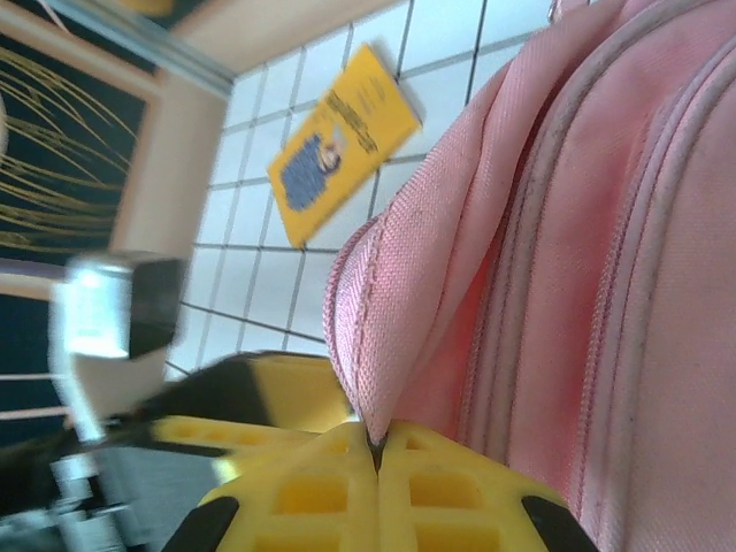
Checking: how far is the yellow book seen at [339, 144] from my camera right now? 20.6 inches
Is it the case that pixel [55, 108] is closer to the camera than pixel [392, 183]? No
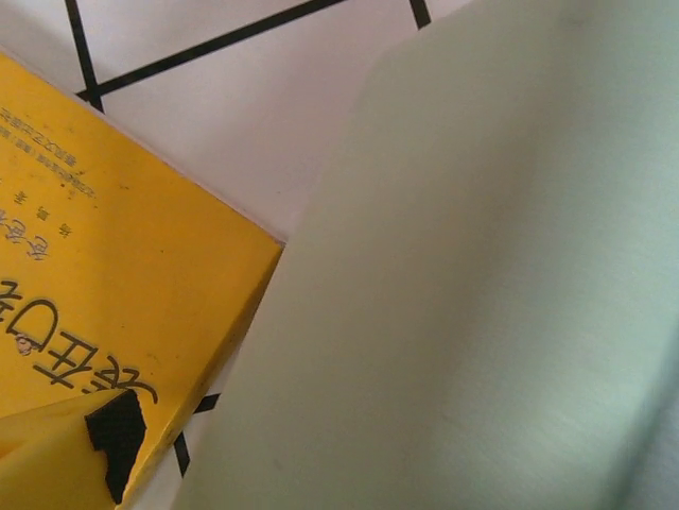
Checking: how far is the yellow book seen at [117, 286] from my camera right now? 4.4 inches
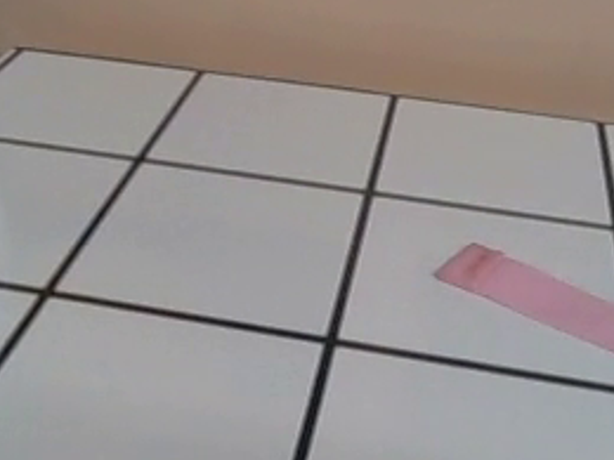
Checking: how far is pixel [187, 213] from my camera right now? 14.5 inches
